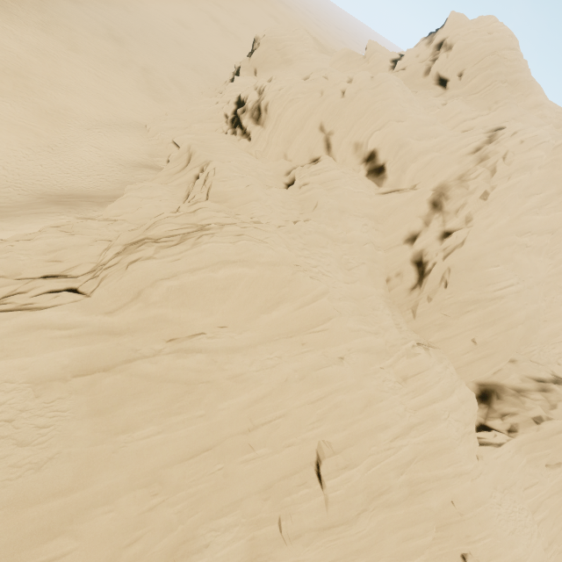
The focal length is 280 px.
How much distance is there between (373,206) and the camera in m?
23.3

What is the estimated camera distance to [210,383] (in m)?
12.8

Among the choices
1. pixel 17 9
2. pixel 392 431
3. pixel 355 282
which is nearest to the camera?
pixel 392 431

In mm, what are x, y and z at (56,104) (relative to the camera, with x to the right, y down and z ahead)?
(-23766, -18650, 29766)

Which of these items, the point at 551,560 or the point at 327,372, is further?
the point at 551,560

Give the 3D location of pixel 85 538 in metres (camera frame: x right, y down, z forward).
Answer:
(-7.09, 9.35, 10.20)

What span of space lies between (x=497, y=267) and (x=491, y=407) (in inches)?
429

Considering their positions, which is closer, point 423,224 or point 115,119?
point 423,224

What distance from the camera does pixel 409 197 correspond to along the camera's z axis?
22.8m

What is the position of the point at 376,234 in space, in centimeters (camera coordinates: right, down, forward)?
(781, -385, 2303)

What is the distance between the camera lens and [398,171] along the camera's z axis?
23156mm

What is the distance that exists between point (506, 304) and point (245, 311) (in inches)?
723

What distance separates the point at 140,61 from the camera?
1781 inches

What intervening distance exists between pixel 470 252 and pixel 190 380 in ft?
66.8

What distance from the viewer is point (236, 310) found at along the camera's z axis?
13.8 metres

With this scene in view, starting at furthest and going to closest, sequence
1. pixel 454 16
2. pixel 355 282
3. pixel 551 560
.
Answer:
pixel 454 16, pixel 551 560, pixel 355 282

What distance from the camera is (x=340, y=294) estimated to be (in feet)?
54.5

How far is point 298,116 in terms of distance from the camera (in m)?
24.6

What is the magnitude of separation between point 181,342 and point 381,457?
12116 mm

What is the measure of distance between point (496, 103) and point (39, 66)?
46191 millimetres

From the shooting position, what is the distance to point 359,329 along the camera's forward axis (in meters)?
15.8

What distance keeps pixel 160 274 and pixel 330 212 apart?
13.3 metres
